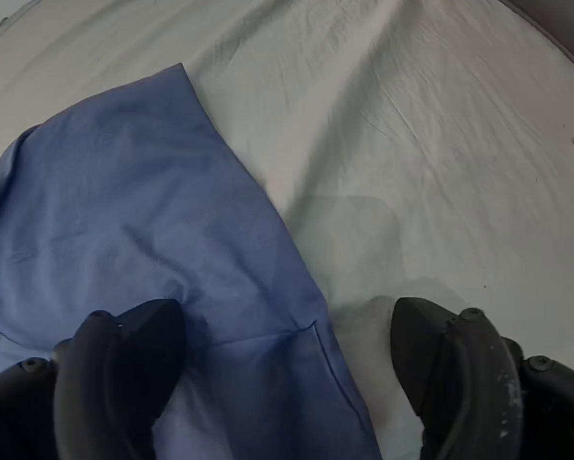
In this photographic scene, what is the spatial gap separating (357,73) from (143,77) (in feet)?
0.501

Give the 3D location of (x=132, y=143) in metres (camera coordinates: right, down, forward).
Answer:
(-0.086, -0.044, 0.132)

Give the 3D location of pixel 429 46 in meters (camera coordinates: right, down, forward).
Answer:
(0.109, -0.133, 0.158)

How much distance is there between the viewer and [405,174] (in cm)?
12.1

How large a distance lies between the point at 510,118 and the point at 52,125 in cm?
31.8

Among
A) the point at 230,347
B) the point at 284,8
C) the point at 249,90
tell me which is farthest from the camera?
the point at 284,8

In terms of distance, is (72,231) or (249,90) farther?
(249,90)

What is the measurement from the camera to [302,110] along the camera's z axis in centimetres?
13.9

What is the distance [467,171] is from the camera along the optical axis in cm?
11.9

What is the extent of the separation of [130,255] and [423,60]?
0.214 m

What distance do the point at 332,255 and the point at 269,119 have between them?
0.079 metres

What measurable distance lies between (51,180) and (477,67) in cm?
30.2

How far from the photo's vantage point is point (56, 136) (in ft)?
0.460

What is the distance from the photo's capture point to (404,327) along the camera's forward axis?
0.094 m

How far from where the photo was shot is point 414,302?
94 mm

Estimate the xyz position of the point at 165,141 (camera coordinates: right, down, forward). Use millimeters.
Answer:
(-66, -45, 133)

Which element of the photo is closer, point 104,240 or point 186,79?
point 104,240

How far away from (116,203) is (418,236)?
0.471 feet

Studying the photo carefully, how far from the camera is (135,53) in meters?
0.179

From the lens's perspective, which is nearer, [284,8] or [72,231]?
[72,231]

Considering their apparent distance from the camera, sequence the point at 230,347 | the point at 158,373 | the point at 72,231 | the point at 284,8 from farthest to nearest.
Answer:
the point at 284,8 > the point at 72,231 > the point at 230,347 > the point at 158,373

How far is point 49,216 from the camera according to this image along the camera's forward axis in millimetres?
122

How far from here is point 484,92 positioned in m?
0.138
